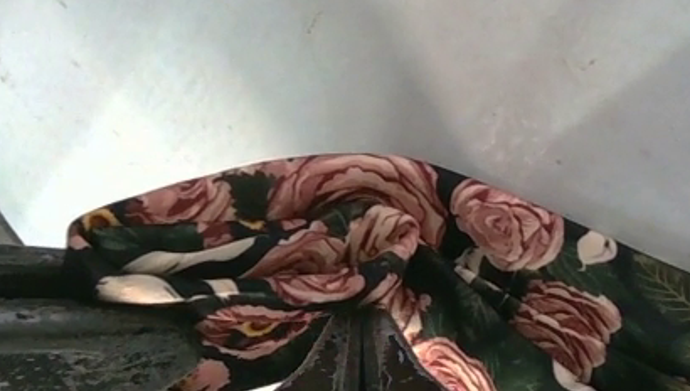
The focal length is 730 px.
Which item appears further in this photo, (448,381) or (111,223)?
(448,381)

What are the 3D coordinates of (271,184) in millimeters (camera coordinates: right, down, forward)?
(-13, -2, 132)

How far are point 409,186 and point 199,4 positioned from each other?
6.5 centimetres

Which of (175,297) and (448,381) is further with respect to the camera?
(448,381)

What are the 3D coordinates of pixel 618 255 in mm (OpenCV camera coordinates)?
(49, 11, 127)

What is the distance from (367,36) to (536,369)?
0.236 ft

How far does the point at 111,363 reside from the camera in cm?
11.2

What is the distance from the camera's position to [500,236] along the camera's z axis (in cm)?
13.6

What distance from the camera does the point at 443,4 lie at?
5.24 inches

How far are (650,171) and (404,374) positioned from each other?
0.057 metres

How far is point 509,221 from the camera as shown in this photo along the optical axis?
0.443 feet

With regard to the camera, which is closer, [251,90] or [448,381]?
[448,381]

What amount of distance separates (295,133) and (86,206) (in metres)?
0.084

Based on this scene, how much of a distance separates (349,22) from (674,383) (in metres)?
0.090

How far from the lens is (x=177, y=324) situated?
0.118m

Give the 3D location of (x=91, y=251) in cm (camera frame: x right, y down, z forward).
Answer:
(-4.0, 0.9, 11.5)

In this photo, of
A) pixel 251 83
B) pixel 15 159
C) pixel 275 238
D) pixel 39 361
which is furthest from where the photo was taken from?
pixel 15 159

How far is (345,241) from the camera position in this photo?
0.434 feet

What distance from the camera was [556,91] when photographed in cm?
12.7

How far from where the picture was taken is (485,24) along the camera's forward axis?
13.0cm

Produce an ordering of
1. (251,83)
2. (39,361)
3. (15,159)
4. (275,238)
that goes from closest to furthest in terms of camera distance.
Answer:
(39,361)
(275,238)
(251,83)
(15,159)

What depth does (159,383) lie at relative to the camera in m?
0.117

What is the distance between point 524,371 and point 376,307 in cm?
3.1
